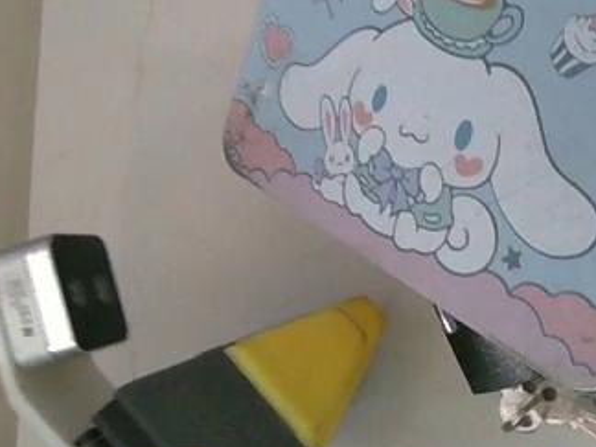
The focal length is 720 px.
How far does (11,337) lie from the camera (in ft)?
0.82

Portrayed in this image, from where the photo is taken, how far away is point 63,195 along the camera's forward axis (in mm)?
580

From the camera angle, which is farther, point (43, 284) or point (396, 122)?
point (43, 284)

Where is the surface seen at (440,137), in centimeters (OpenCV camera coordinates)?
(4.0, -2.4, 20.0)

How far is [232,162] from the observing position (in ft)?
0.91

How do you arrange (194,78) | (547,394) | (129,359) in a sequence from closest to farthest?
(547,394)
(194,78)
(129,359)

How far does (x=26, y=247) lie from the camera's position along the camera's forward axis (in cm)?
25.4

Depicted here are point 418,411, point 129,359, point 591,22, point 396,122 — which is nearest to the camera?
point 591,22

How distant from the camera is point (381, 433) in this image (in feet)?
1.02

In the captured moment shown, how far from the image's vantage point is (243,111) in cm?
27.3

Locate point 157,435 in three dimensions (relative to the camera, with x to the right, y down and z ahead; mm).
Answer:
(-38, 58, 201)

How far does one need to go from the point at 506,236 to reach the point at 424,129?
0.04 meters

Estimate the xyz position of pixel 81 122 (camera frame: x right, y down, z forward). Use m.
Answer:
(-0.162, -0.076, 0.563)

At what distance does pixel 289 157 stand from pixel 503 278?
95 mm

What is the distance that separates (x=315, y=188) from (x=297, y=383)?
67mm

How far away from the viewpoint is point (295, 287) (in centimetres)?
36.1

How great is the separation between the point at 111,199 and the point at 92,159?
1.70 inches

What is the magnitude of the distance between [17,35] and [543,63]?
0.62 metres

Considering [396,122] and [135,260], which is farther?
[135,260]

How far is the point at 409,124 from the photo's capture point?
0.685 ft

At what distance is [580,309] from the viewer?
0.17m

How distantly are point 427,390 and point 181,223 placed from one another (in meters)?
0.21

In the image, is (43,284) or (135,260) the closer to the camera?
(43,284)
